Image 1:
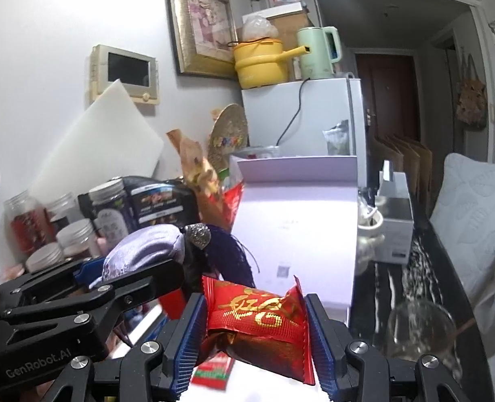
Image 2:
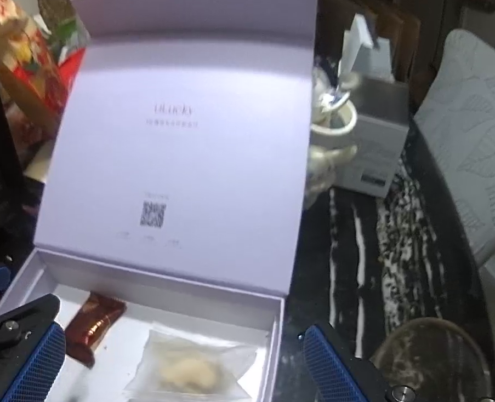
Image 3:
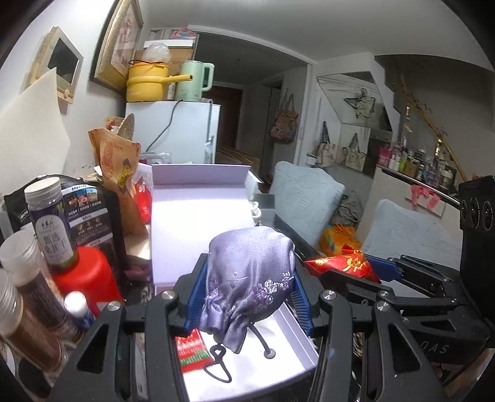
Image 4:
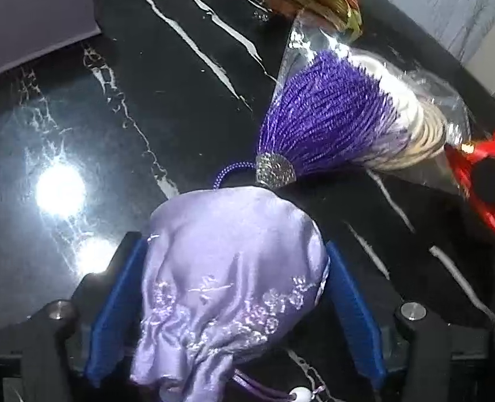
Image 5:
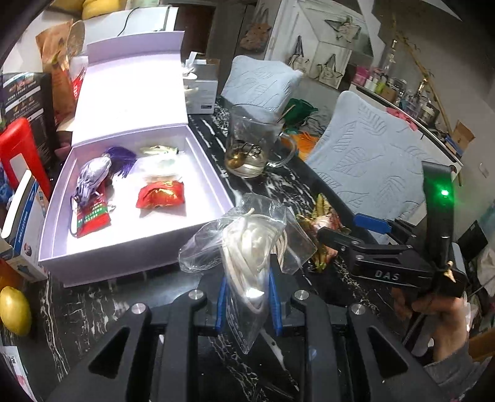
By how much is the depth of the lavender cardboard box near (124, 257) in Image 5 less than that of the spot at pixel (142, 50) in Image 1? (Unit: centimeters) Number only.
45.0
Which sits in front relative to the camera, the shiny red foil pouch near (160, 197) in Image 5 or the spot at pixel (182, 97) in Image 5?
shiny red foil pouch near (160, 197) in Image 5
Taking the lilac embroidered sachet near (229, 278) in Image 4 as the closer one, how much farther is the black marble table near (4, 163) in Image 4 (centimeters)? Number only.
2.4
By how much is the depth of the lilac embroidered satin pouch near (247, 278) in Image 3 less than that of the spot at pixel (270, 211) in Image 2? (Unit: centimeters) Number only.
16.0
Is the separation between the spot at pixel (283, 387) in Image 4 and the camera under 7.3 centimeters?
Nope
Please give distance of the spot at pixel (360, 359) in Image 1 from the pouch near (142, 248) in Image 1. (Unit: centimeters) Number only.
12.2
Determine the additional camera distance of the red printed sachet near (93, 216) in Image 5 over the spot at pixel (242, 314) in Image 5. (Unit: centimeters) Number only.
8.4
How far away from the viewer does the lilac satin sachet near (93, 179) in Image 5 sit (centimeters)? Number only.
18.5
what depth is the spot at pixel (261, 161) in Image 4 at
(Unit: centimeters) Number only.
14.3
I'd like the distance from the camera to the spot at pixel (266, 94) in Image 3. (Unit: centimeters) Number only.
290.1
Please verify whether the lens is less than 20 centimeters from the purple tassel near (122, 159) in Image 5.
Nope
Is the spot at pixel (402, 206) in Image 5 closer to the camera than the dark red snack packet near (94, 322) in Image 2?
Nope
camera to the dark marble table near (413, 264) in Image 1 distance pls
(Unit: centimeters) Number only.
44.7
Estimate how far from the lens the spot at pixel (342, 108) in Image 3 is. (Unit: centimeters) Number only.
193.9
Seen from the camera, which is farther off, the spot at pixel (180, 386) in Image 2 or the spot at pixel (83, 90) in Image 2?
spot at pixel (83, 90) in Image 2
